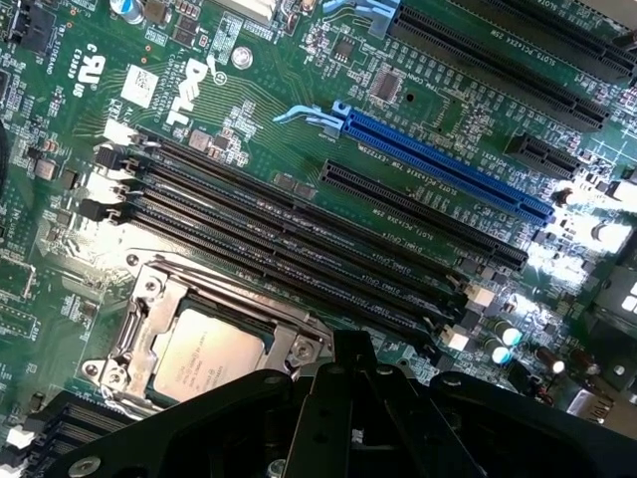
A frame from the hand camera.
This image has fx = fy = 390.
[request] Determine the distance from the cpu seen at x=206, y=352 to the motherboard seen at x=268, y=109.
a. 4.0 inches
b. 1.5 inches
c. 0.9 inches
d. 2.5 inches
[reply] a.
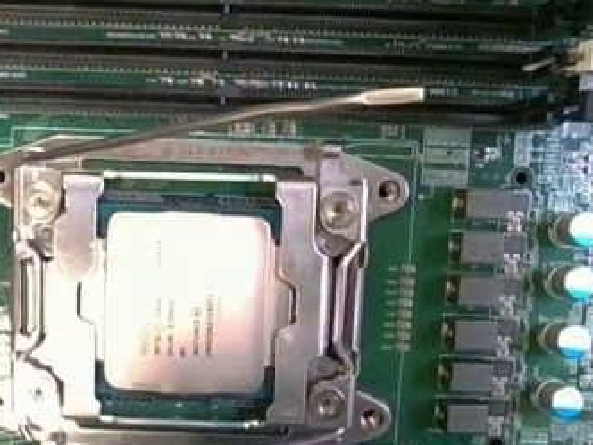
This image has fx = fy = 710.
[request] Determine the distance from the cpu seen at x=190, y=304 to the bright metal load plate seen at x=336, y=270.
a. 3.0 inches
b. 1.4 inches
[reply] b.
